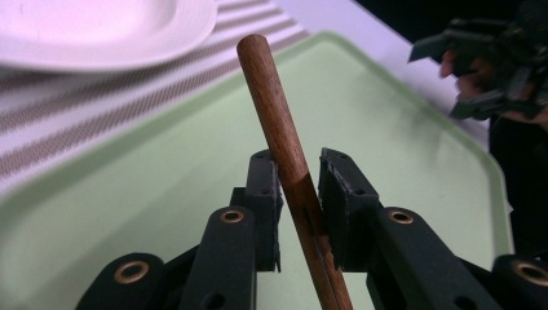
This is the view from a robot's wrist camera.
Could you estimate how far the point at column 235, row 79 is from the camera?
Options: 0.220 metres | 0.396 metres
0.220 metres
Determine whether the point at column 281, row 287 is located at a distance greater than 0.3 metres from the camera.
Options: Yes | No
No
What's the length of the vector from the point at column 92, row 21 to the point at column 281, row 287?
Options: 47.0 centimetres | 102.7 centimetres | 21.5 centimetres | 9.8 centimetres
21.5 centimetres
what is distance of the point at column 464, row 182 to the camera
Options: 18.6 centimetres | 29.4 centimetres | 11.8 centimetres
29.4 centimetres
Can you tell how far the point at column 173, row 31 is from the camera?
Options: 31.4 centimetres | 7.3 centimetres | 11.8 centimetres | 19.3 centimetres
19.3 centimetres
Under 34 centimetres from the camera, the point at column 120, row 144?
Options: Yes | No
Yes
